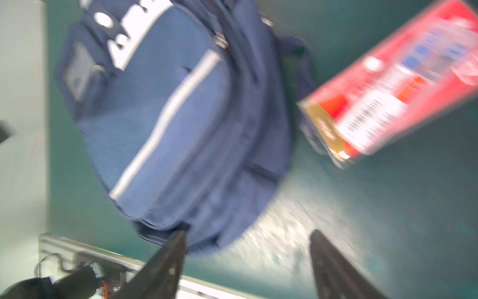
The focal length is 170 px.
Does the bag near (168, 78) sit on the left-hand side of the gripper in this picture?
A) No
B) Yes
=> B) Yes
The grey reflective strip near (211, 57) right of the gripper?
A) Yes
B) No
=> B) No
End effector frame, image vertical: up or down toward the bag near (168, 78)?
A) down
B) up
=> B) up
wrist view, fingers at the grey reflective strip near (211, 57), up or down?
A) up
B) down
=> A) up
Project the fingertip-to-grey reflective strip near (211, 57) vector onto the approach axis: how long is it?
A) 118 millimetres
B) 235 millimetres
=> A) 118 millimetres
